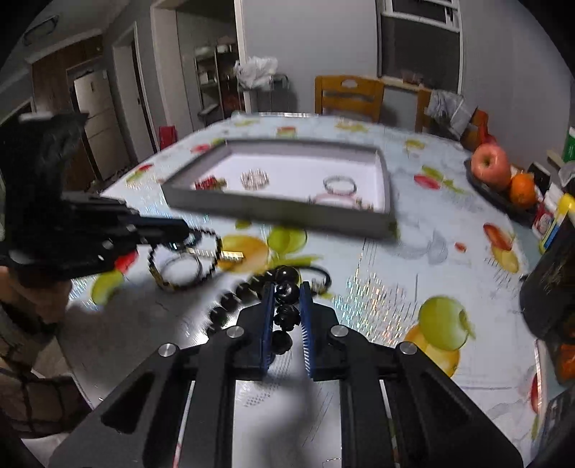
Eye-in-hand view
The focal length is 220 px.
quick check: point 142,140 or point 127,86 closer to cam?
Point 127,86 is in front.
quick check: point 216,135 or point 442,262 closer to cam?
Point 442,262 is in front.
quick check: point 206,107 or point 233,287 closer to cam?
Point 233,287 is in front.
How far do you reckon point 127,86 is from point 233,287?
Approximately 367.0 cm.
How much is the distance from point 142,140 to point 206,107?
About 129.8 cm apart.
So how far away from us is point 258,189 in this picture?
Looks like 30.6 cm.
